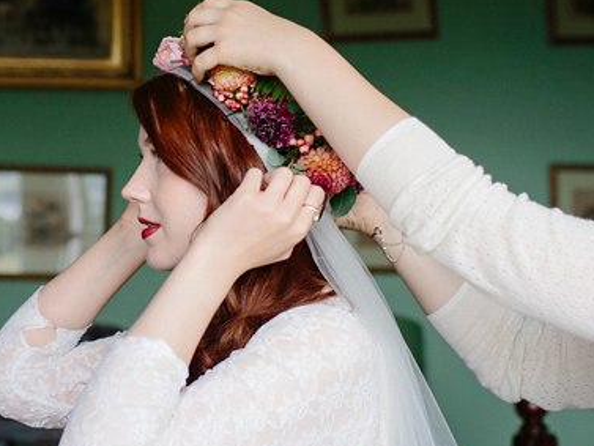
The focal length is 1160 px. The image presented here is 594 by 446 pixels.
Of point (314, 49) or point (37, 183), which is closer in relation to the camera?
point (314, 49)

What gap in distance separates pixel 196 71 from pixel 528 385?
2.34ft

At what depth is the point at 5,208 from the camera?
465 centimetres

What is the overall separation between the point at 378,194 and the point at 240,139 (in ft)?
1.07

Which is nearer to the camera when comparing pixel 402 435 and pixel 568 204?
pixel 402 435

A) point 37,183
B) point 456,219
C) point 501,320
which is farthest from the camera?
point 37,183

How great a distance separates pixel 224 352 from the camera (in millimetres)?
1544

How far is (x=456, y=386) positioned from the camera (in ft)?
16.7

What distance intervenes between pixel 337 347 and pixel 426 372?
360 centimetres

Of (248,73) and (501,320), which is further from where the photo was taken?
(501,320)

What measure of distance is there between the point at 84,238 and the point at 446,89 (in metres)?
1.71

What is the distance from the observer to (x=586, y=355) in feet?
5.56

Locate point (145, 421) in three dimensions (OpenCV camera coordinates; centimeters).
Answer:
(-16, 21, 122)

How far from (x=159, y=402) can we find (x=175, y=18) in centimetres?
381

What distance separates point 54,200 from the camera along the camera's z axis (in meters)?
4.69

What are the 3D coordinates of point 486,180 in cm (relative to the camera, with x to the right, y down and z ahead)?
(21, -5, 128)

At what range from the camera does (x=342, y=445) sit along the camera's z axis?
4.83 ft

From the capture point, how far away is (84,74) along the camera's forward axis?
4.69 metres

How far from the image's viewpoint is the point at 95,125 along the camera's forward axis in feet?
15.6

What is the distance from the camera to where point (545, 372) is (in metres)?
1.73

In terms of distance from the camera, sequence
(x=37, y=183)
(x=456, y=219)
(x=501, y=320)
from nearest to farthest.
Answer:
(x=456, y=219), (x=501, y=320), (x=37, y=183)

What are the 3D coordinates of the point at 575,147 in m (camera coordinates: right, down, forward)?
(1.24, -0.34, 5.27)

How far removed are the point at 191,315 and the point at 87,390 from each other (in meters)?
0.14
